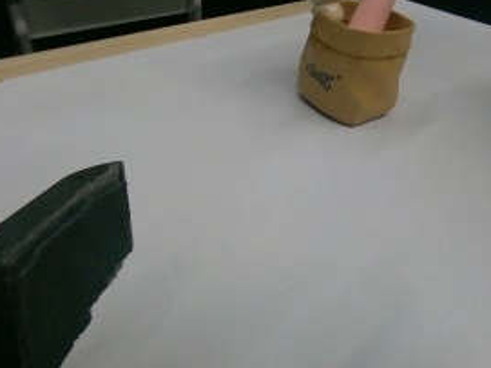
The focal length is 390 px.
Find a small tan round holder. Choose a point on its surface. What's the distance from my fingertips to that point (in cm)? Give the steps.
Where the fingertips would meet: pixel (319, 176), depth ≈ 11.4 cm
Small tan round holder: pixel (352, 62), depth ≈ 28.4 cm
Forward = object depth - fingertip depth = 28.4 - 11.4 = 17.0 cm
Right of the fingertips ≈ 3.8 cm
Down from the fingertips ≈ -7.1 cm
Total distance = sqrt(forward^2 + right^2 + down^2) = sqrt(17.0^2 + 3.8^2 + (-7.1)^2) = 18.8 cm
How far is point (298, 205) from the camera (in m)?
0.236
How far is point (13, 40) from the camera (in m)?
1.398
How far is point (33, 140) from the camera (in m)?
0.261
